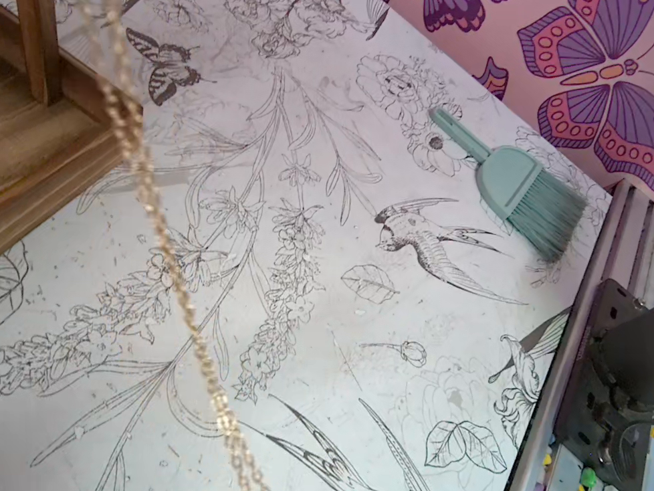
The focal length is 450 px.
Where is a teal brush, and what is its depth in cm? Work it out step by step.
Pixel: (541, 205)
Edge pixels: (437, 107), (572, 236)
Size in pixels = √((572 - 437)² + (236 - 107)²) = 187 px
Real size ≈ 19.4 cm
Distance from the camera = focal length · real size / size in pixels = 450 · 19.4 / 187 = 46.7 cm
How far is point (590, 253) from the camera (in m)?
0.48
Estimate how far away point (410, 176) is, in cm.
44.0
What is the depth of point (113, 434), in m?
0.24
